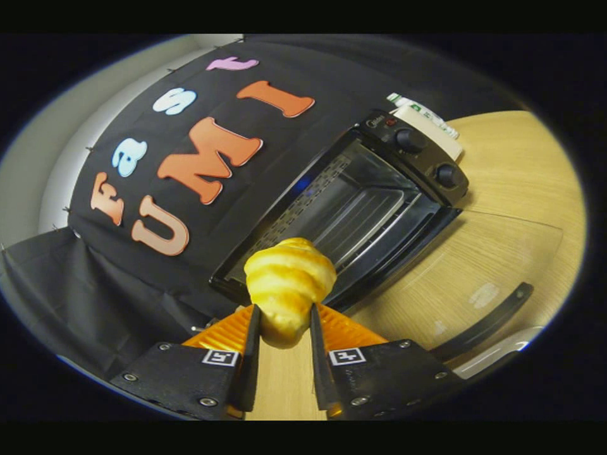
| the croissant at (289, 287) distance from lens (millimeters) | 134 |
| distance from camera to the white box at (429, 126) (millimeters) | 286 |
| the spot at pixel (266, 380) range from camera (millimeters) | 261 |
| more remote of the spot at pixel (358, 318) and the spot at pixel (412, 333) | spot at pixel (358, 318) |
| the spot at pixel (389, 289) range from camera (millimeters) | 233 |
